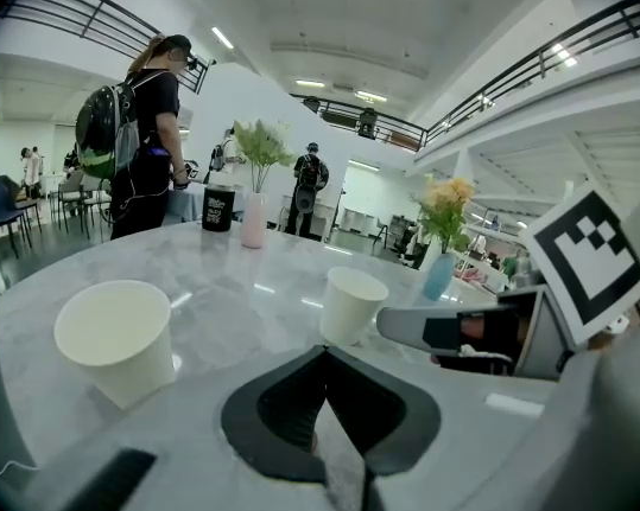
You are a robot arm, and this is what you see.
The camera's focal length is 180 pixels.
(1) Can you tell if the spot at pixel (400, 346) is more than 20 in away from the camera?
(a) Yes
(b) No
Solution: (b) No
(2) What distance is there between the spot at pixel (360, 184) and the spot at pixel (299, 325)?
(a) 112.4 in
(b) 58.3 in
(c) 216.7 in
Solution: (c) 216.7 in
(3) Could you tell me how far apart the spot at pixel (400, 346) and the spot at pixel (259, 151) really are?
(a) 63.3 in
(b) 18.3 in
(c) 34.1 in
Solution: (b) 18.3 in
